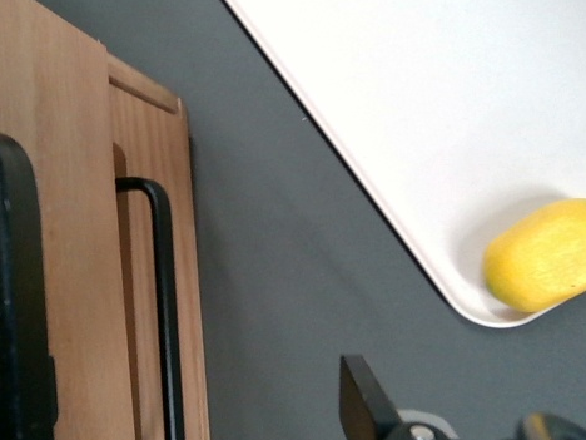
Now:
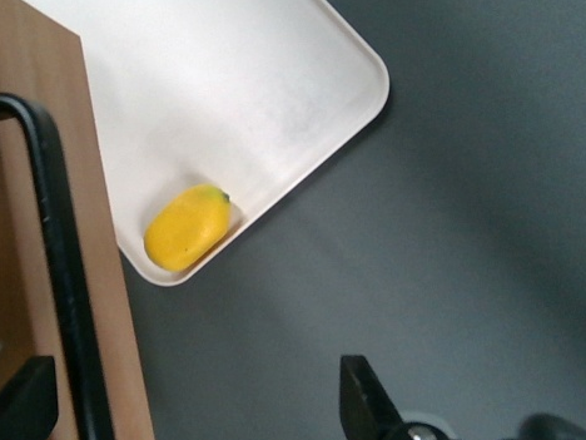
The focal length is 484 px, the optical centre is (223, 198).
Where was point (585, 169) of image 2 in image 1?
out of view
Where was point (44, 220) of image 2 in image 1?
moved
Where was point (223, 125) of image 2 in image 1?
out of view
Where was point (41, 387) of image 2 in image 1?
on the gripper
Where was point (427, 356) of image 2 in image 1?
out of view
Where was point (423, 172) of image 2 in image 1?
out of view
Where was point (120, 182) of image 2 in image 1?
[427, 185]
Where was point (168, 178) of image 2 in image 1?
[500, 186]
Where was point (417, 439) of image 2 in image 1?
on the gripper
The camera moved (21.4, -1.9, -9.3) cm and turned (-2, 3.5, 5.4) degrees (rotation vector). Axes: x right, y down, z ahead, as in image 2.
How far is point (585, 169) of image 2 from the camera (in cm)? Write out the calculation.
Match in image 1: out of view, so can't triangulate
Depth ≈ 34.6 cm
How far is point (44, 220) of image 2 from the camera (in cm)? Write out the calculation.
Match in image 1: it moved, so can't triangulate
Depth ≈ 15.6 cm
